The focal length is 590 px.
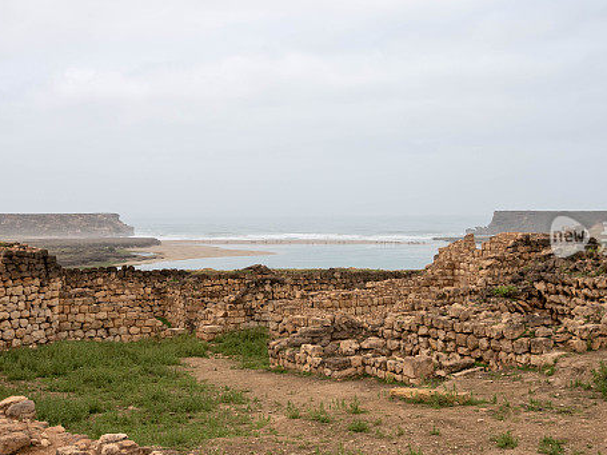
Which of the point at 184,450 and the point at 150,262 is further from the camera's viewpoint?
the point at 150,262

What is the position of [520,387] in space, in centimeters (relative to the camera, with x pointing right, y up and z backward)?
(406, -299, -1085)

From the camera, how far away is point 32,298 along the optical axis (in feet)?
58.1

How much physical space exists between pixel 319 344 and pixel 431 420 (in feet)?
19.5

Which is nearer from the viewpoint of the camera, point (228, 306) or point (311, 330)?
point (311, 330)

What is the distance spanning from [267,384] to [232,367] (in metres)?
2.33

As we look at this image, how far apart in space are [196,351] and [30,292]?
5.38m

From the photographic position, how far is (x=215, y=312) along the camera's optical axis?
2019 centimetres

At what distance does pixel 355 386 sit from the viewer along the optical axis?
12821mm

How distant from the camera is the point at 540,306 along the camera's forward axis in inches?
603

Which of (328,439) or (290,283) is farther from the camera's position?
(290,283)

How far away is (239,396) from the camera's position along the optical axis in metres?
11.8

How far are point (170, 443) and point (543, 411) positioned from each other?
5.91 m

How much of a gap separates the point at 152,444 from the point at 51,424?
2310mm

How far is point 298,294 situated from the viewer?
2133cm

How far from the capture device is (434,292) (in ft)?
69.1

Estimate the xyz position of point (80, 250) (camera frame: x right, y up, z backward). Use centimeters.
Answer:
(-1827, -192, -4854)

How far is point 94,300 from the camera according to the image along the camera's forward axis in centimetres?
1908

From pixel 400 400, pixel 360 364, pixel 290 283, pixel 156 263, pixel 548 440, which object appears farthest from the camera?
pixel 156 263

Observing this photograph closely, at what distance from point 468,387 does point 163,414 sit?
573cm

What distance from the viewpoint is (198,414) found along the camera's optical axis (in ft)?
34.5

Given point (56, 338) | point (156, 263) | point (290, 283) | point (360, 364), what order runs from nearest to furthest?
point (360, 364) → point (56, 338) → point (290, 283) → point (156, 263)

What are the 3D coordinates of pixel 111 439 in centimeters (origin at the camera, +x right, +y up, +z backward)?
(-236, -261, -722)
